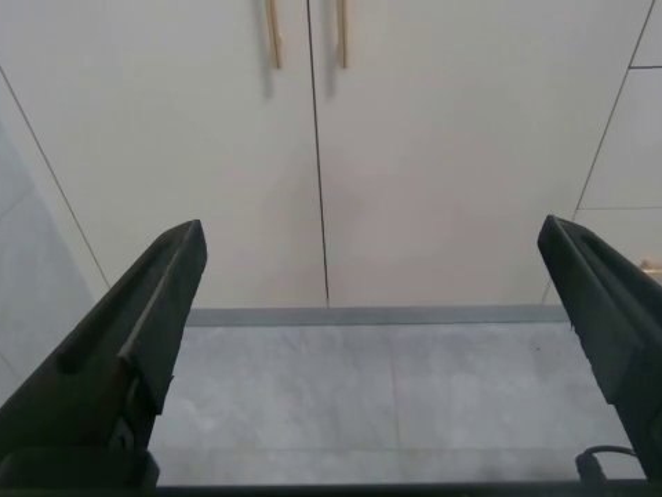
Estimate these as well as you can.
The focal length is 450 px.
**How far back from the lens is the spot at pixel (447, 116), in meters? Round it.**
0.62

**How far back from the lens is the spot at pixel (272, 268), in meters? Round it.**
0.82

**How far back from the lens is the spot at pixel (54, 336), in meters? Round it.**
0.76

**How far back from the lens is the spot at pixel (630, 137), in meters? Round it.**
0.63

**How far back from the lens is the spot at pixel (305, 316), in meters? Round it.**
0.99

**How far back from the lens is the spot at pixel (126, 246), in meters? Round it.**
0.79

